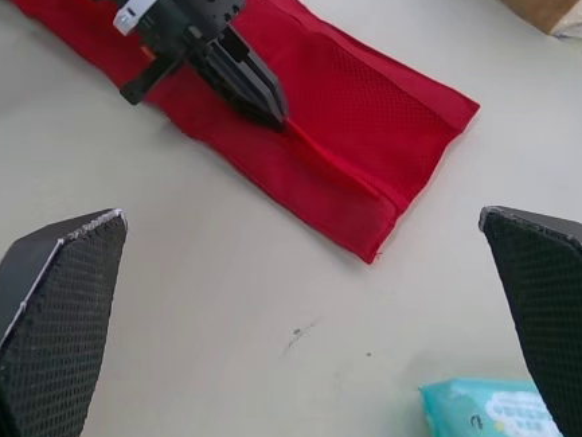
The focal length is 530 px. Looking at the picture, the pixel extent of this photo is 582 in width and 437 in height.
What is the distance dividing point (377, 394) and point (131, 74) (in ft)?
0.815

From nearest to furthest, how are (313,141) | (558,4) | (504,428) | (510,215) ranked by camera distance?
1. (510,215)
2. (504,428)
3. (313,141)
4. (558,4)

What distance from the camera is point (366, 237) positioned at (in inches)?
12.09

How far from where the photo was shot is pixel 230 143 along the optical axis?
0.326m

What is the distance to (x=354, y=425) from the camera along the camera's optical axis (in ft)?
0.808

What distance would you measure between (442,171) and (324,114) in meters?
0.092

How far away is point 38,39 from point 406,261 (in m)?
0.286

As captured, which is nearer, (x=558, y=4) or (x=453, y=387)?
(x=453, y=387)

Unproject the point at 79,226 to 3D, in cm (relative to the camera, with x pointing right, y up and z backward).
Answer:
(-3.4, -0.1, -8.0)

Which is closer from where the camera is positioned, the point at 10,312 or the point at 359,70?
the point at 10,312

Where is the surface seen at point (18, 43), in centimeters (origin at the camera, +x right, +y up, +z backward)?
(-18.6, 11.9, -33.3)

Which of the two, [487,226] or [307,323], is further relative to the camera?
[307,323]

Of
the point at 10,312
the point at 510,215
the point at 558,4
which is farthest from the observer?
the point at 558,4

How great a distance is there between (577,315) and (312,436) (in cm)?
18.5

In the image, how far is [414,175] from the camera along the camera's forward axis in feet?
1.156

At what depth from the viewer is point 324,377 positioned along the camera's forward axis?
25.7 centimetres

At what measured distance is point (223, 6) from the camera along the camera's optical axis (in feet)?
0.963

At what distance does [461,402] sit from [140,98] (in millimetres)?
239

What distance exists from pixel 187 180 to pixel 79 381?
9.28 inches

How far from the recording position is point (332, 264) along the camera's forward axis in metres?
0.298

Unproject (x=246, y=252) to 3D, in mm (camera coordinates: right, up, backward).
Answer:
(-25, -18, -287)

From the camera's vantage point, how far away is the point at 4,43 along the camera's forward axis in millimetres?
329

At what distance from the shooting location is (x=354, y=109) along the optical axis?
1.221 ft
